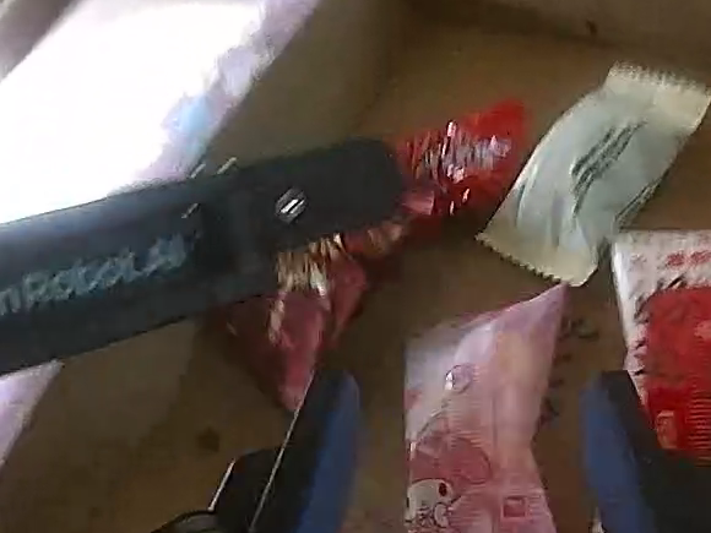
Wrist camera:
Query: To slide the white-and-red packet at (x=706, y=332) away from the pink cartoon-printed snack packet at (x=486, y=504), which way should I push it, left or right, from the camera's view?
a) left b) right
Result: b
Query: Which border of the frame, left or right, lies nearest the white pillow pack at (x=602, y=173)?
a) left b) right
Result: b
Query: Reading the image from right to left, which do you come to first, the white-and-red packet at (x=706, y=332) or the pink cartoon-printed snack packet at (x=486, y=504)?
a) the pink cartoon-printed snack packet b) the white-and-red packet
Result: b
